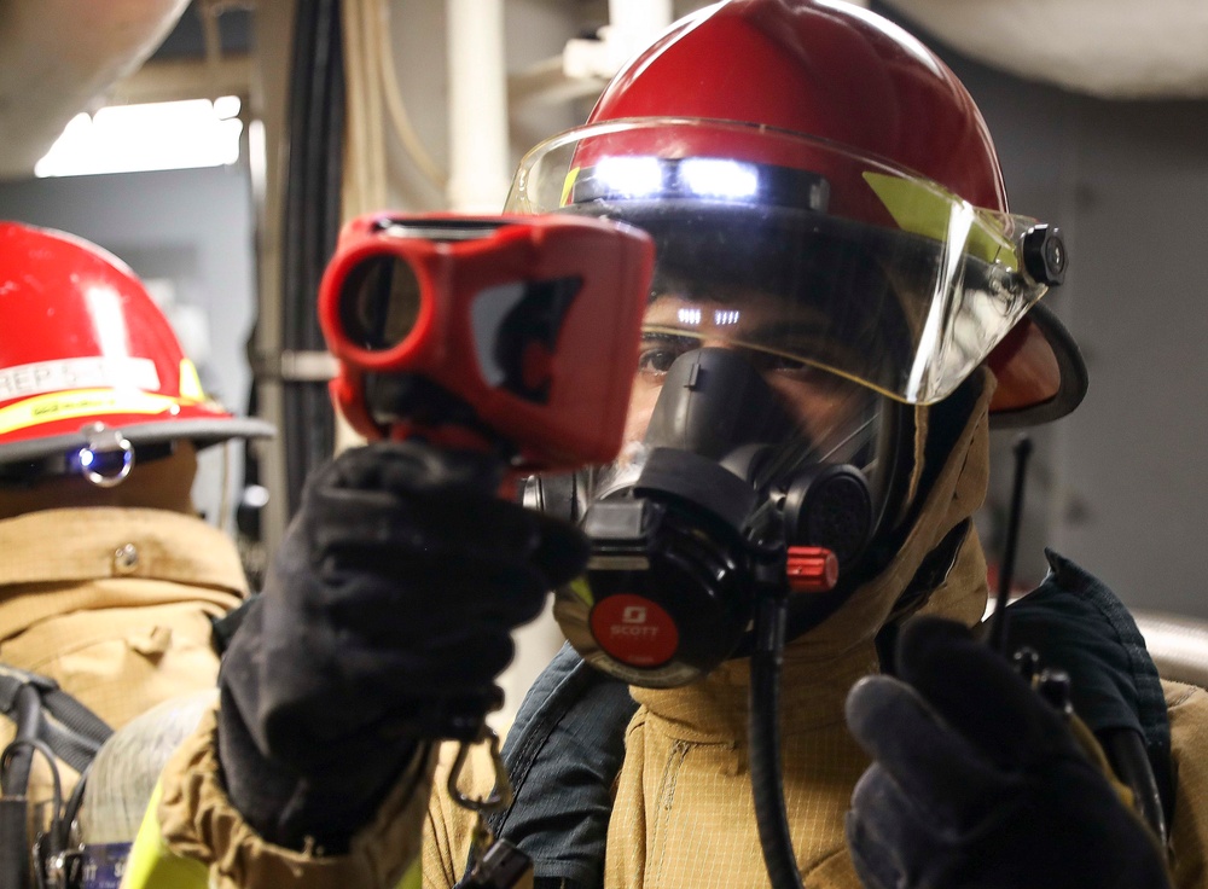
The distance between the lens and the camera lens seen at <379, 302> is 34.2 in.
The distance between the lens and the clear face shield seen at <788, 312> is 45.5 in.
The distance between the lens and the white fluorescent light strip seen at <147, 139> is 148.9 in.
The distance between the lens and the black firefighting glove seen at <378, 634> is 34.6 in.
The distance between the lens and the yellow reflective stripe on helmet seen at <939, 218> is 45.6 in.
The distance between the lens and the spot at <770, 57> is 47.5 in.
